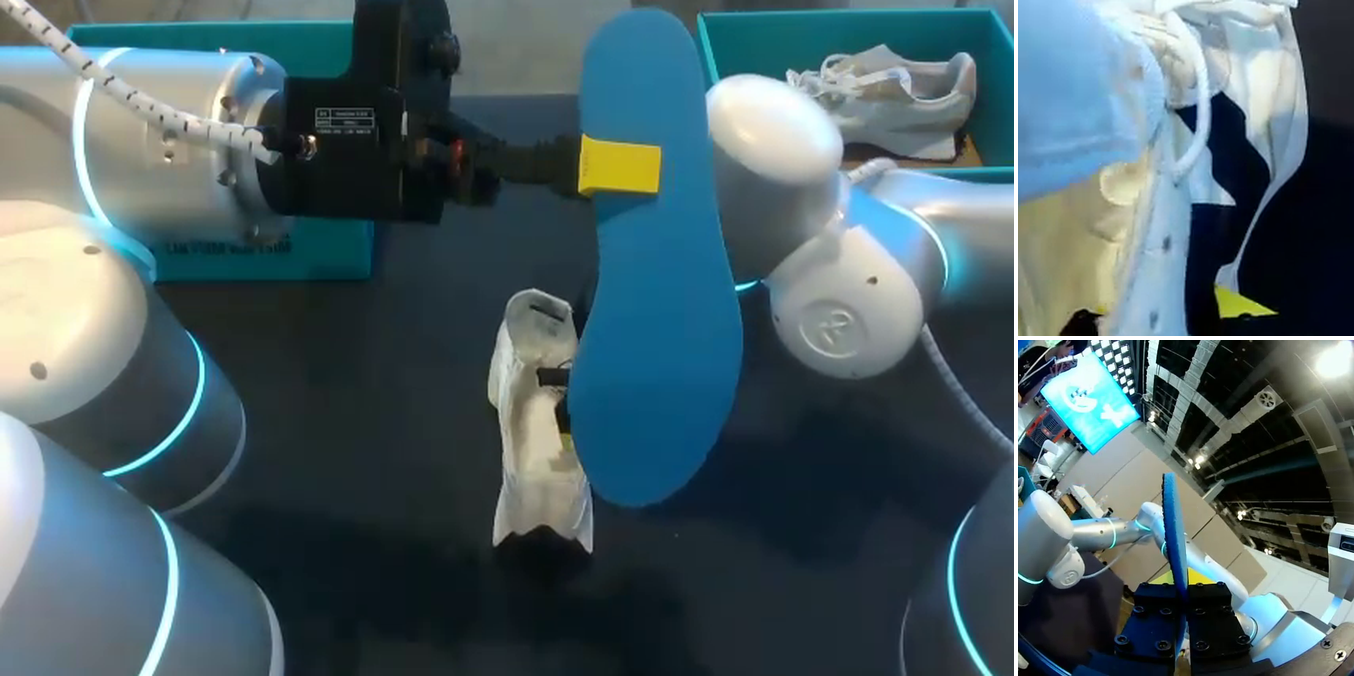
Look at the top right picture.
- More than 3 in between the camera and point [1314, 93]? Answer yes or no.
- Yes
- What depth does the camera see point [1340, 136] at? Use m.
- Approx. 0.143 m
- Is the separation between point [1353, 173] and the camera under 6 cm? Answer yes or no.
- No
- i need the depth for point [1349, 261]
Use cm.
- Approx. 13.8 cm
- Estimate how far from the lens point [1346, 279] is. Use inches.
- Approx. 5.4 in
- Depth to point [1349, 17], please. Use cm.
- Approx. 14.1 cm
